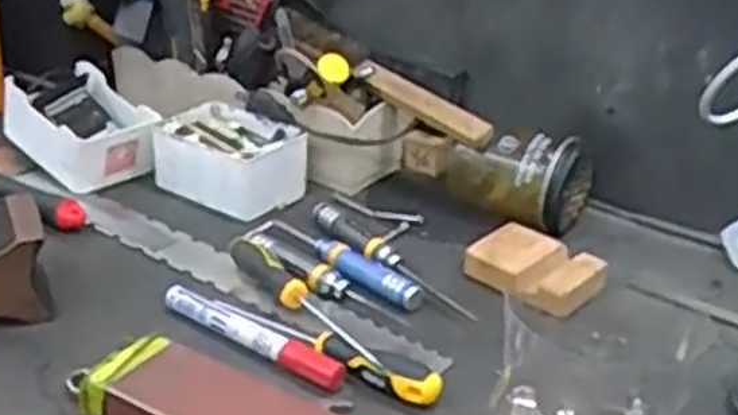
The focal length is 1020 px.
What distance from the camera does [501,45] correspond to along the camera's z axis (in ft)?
2.531

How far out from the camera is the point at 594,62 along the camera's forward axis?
0.738 m

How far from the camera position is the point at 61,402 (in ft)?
1.792

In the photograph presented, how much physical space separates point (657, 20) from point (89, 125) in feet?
1.453

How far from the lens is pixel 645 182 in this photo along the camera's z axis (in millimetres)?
751

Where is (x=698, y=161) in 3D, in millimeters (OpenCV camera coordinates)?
(231, -33, 724)

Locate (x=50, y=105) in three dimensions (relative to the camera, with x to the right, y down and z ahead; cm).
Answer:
(-24.5, -7.8, 77.5)

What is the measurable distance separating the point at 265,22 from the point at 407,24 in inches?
4.39

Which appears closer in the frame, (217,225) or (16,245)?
(16,245)

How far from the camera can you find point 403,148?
0.814 meters

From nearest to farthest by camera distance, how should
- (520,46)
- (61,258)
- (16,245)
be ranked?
(16,245) → (61,258) → (520,46)

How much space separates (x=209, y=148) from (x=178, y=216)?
0.231 feet

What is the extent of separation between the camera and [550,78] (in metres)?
0.754

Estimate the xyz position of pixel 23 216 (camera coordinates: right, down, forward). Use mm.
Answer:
(-203, 5, 592)

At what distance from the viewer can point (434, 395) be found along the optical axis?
554mm

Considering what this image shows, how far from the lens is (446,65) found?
0.790 m

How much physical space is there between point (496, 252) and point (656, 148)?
0.154 metres

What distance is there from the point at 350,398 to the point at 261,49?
0.309 m

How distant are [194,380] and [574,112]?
0.366m

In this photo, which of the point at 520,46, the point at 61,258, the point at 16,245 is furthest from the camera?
the point at 520,46

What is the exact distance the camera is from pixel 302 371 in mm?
569

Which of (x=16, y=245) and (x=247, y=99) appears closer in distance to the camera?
(x=16, y=245)

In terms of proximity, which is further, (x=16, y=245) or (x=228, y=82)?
(x=228, y=82)
